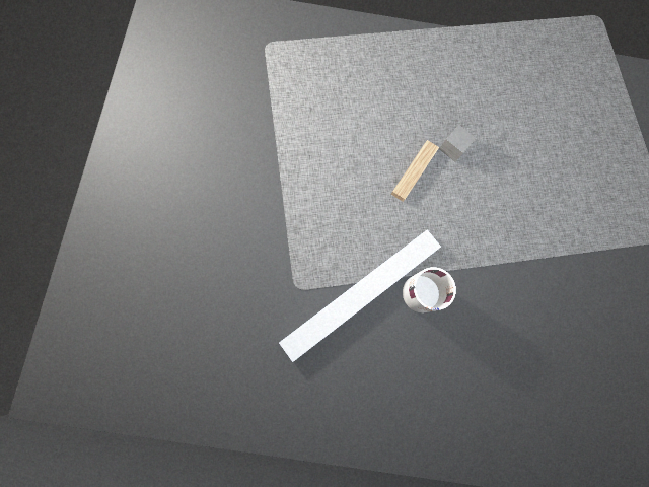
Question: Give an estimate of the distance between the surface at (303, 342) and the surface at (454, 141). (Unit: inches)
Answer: 15.5

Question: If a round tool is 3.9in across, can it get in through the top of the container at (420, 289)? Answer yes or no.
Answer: no

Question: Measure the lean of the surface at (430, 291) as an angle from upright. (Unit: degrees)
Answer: 90

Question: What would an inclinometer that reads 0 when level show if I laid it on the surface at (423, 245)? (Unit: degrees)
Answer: 0

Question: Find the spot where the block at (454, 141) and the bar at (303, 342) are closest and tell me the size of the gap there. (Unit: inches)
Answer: 5.3

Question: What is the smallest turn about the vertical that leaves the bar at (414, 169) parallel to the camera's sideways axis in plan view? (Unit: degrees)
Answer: 56

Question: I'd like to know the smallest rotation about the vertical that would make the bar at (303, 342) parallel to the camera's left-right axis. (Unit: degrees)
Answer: 37

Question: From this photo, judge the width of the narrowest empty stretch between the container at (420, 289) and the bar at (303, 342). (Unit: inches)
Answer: 0.3

